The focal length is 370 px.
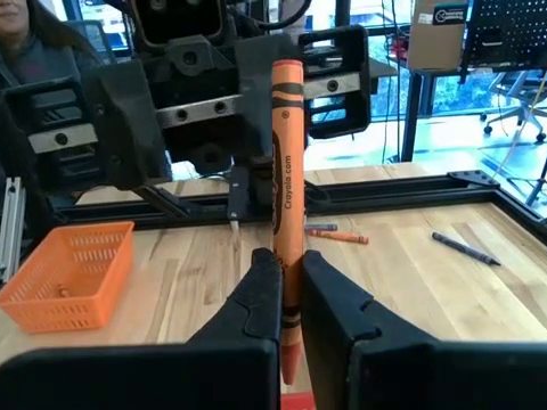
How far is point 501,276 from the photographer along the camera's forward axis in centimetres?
45.0

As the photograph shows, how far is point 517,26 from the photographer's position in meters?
1.91

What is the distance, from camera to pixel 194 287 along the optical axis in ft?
1.51

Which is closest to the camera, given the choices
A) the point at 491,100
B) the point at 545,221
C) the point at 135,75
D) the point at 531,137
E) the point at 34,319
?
the point at 135,75

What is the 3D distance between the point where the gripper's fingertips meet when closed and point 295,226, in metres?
0.02

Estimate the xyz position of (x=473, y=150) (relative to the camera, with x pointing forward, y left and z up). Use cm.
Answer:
(311.5, -166.7, 45.2)

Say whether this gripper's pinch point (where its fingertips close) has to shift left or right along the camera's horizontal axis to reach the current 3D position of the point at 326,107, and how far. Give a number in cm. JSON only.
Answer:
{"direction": "right", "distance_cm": 2.3}

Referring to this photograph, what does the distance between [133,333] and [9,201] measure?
0.30 metres

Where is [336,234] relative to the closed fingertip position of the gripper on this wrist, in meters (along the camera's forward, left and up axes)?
(0.435, -0.085, -0.024)

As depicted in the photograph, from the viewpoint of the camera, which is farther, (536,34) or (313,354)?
(536,34)

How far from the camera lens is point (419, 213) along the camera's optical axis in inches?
23.13

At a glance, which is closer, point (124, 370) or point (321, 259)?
point (124, 370)

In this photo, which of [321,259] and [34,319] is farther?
[34,319]

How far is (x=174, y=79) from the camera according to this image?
185mm

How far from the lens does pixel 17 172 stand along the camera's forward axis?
52.1 centimetres

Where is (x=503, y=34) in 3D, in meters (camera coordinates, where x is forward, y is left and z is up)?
(1.924, -1.184, 0.880)

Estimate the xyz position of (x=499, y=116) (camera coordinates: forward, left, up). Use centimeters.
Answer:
(339.6, -205.6, 80.5)

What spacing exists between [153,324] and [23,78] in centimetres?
96.3

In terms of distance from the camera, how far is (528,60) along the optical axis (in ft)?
6.57

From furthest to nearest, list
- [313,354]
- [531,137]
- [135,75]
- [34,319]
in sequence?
[531,137] → [34,319] → [135,75] → [313,354]

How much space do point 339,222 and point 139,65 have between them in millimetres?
457

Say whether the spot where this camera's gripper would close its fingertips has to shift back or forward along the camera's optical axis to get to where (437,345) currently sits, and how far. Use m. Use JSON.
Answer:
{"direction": "back", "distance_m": 0.071}

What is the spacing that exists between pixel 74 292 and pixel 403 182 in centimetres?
53.9

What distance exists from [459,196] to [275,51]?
1.740ft

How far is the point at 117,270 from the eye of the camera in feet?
1.45

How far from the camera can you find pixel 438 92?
3.62 m

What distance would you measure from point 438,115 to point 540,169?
121.0 cm
